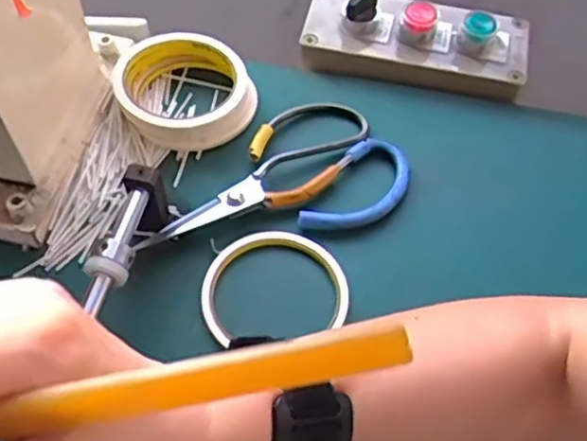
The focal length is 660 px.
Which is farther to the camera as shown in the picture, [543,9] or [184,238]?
[543,9]

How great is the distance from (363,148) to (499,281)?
0.230 metres

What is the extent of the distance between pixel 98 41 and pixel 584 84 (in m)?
0.921

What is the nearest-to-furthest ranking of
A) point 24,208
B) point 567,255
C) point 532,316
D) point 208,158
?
point 532,316 < point 24,208 < point 208,158 < point 567,255

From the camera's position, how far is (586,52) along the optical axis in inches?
41.05

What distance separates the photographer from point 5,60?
1.220ft

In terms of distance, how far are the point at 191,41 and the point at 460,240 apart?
287mm

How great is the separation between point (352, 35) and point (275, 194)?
0.552 ft

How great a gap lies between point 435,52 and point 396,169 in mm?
114

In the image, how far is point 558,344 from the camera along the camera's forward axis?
0.308 metres

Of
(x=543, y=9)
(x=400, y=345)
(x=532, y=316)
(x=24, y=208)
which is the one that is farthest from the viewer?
(x=543, y=9)

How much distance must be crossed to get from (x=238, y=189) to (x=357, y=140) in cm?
10.1

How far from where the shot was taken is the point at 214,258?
0.426 metres

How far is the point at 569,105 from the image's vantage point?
48.39 inches

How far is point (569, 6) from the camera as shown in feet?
2.838

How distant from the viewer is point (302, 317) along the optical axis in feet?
1.369

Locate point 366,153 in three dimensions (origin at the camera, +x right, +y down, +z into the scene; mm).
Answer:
(52, -47, 472)

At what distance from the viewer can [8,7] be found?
363 millimetres

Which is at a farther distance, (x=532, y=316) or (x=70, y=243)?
(x=70, y=243)

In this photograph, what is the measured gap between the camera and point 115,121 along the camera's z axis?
0.475 meters

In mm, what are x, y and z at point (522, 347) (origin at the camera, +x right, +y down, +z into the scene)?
(104, 58, 304)

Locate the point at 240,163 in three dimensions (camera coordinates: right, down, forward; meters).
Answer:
(-0.038, -0.041, 0.480)

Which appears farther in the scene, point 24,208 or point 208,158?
point 208,158
